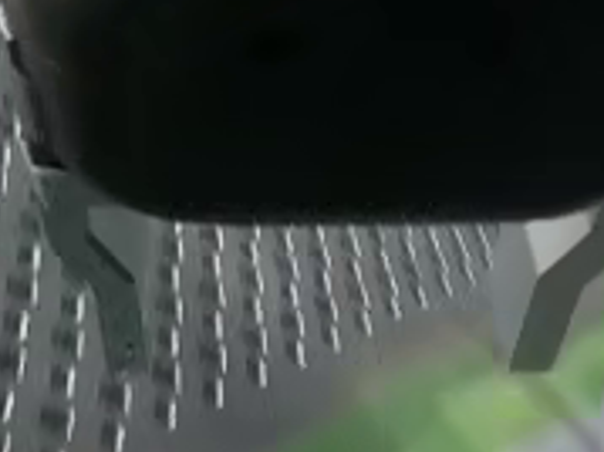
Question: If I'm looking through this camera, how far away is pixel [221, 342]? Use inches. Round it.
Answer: 12 inches

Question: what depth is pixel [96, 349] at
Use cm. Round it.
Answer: 26 centimetres

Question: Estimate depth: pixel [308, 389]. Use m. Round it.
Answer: 0.30 metres

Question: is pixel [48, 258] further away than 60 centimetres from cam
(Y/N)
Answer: N

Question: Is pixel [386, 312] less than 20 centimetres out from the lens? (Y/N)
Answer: N

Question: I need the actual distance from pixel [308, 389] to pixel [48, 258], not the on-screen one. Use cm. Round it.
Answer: 8 centimetres

